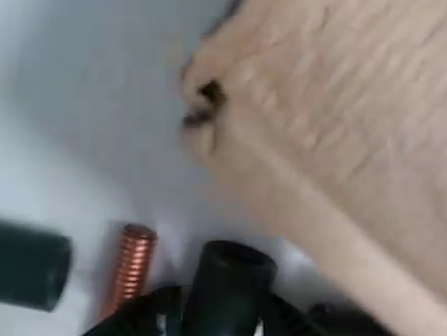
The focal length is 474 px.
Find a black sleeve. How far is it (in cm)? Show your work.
Location: (227, 278)
Opposite edges: (184, 308), (254, 331)
Size in the image = √((254 - 184)² + (331 - 308)²) = 74 px
Physical size ≈ 1.7 cm
Distance = focal length × physical size / size in the image = 474 × 1.7 / 74 = 10.9 cm
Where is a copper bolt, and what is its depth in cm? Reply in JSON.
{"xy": [126, 265], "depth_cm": 10.6}
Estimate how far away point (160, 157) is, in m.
0.10
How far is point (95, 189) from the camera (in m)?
0.10
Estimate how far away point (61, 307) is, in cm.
11.0
